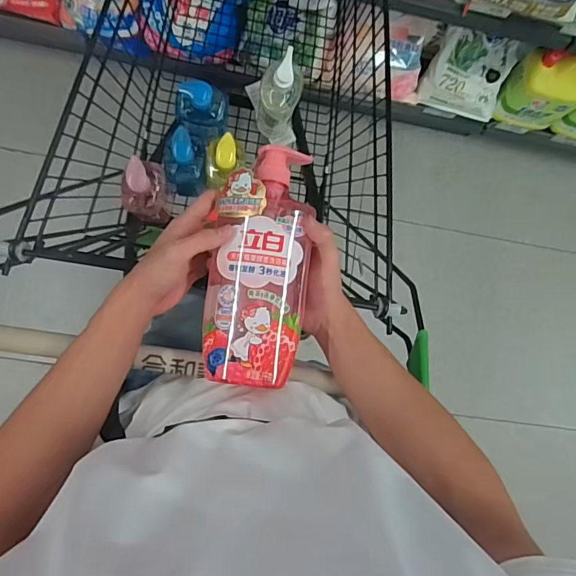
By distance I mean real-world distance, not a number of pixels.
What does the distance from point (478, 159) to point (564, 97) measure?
37.5 centimetres

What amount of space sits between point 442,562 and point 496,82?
1.44m

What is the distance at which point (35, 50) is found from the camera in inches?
60.46

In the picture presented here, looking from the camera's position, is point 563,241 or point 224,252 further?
point 563,241

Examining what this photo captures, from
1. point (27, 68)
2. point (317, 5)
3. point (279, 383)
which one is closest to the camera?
point (279, 383)

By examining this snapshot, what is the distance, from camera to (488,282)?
1.59 metres

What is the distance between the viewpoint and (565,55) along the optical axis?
47.04 inches

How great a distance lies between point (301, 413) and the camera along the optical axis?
1.424 ft

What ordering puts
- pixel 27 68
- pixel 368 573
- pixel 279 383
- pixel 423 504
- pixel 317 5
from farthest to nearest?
pixel 27 68 → pixel 317 5 → pixel 279 383 → pixel 423 504 → pixel 368 573

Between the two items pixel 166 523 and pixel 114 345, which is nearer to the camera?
pixel 166 523

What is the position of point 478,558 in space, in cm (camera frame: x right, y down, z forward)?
(10.2, 14.4, 24.1)

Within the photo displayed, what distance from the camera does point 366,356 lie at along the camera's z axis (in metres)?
0.46

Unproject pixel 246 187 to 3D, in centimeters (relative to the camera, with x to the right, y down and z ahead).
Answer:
(-4.0, -9.6, 44.8)

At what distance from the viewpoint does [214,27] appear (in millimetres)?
1149

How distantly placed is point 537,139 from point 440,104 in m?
0.47

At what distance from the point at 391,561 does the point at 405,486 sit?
0.07m

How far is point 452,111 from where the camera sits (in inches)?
55.88

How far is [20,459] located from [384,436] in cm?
32.0

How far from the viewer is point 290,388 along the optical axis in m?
0.47

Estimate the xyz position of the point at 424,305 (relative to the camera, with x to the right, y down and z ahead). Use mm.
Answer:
(464, 60, 1559)

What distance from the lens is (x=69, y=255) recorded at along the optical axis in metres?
0.55

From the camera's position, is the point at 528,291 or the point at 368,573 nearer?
the point at 368,573

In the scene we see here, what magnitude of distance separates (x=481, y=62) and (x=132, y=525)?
1474 millimetres
